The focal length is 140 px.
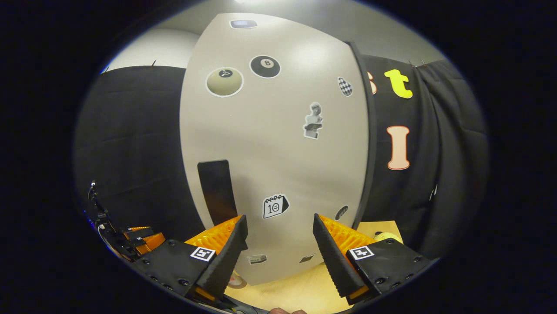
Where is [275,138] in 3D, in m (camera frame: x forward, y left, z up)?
(0.170, 0.005, 0.031)

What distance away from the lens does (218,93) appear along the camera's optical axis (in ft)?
0.42

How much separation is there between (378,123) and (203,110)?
2.832 ft

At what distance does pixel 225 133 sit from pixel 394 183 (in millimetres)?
939

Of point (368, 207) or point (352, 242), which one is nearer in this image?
point (352, 242)

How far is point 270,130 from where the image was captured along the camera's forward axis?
0.17 metres

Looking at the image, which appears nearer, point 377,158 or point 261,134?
point 261,134

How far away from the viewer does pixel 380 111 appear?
0.62 metres

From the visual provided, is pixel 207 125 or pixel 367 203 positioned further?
pixel 367 203

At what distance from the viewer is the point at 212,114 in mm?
130

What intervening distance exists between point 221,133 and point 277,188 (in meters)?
0.11

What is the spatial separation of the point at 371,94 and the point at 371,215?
2.767 feet

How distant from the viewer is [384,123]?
630mm

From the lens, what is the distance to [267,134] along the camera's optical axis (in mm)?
165

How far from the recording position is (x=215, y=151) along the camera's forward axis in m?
0.14

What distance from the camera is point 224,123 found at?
0.14 m

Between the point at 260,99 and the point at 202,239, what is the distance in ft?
0.57

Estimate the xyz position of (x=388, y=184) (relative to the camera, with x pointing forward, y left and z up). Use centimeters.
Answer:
(65.6, -67.2, -16.7)

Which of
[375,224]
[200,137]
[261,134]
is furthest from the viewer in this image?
[375,224]

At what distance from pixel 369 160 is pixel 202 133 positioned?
0.34m

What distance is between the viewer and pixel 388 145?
0.64 metres

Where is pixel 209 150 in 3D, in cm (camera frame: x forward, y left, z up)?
(13.5, 7.5, 1.2)

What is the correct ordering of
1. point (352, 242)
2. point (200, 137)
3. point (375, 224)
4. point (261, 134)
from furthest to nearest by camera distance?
1. point (375, 224)
2. point (261, 134)
3. point (200, 137)
4. point (352, 242)
